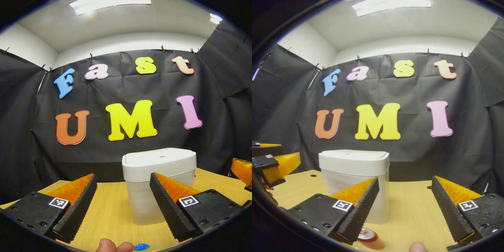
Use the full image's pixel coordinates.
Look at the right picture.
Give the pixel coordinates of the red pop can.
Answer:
[368, 236]

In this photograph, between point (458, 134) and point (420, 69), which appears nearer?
point (458, 134)

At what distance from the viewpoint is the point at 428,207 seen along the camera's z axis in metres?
0.315

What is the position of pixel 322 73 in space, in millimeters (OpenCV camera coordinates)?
(-783, -770, 1187)

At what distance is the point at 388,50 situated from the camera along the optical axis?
3.547ft

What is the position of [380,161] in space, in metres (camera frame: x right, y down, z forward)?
(0.003, 0.097, 0.261)

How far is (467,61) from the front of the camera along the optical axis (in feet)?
2.012

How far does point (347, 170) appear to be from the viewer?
25.5 centimetres

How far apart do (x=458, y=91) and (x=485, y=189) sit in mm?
982

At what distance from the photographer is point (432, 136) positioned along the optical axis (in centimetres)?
68.9

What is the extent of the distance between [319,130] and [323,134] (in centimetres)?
6.3

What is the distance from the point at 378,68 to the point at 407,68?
28.2cm

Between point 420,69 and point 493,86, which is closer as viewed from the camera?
point 493,86

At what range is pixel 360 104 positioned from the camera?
898 mm

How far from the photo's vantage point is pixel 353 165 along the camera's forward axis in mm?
252

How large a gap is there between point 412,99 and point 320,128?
0.860 m

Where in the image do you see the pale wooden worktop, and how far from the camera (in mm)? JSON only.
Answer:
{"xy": [409, 206], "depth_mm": 357}

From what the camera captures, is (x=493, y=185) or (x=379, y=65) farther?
(x=379, y=65)

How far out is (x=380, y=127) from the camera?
32.21 inches
